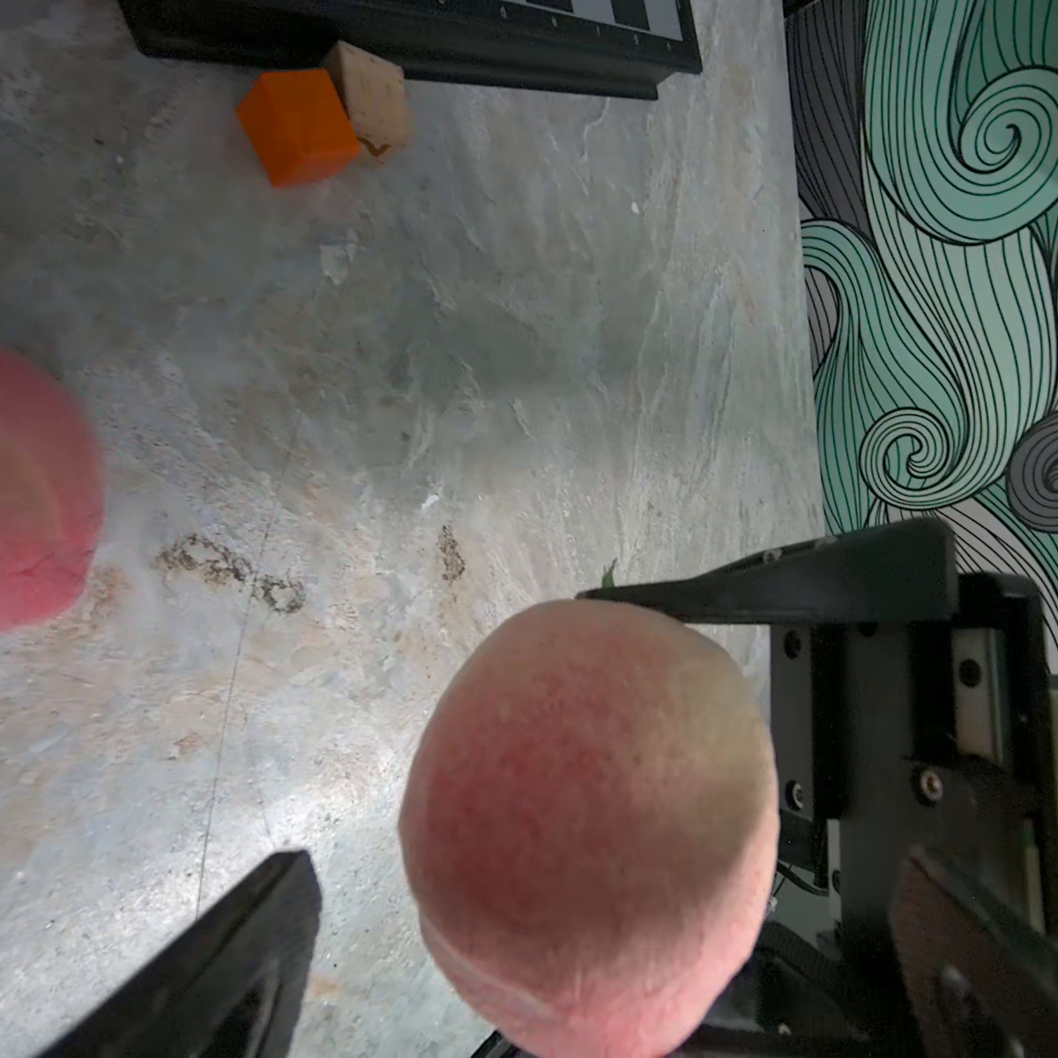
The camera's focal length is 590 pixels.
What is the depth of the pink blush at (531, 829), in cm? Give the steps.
Real size ≈ 6.7 cm
Edge pixels: (398, 829), (778, 829)
Apparent size = 778 - 398 = 380 px
Distance from the camera = focal length * real size / apparent size = 590 * 6.7 / 380 = 10.4 cm
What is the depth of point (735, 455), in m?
0.549
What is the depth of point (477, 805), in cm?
9.8
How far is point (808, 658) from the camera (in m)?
0.173
